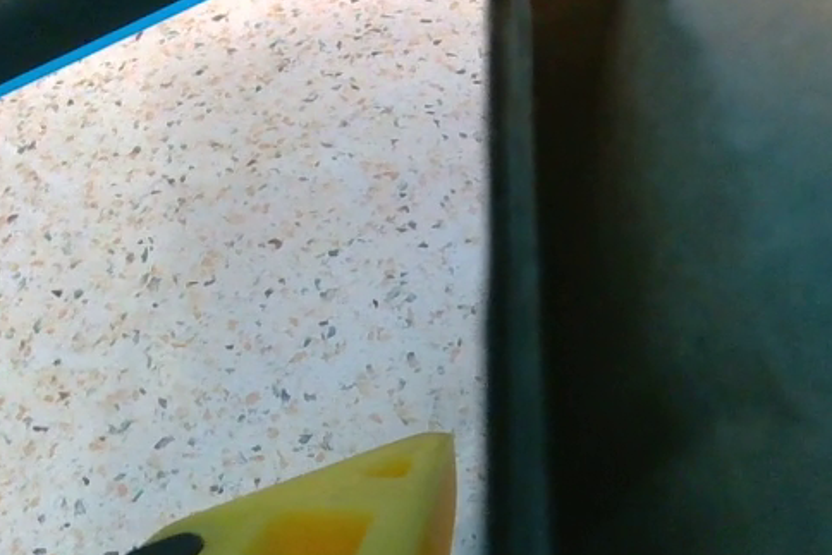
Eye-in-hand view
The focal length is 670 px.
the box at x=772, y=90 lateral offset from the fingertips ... Right by 3 inches.
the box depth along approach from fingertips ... 5 inches.
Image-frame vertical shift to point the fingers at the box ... Up.
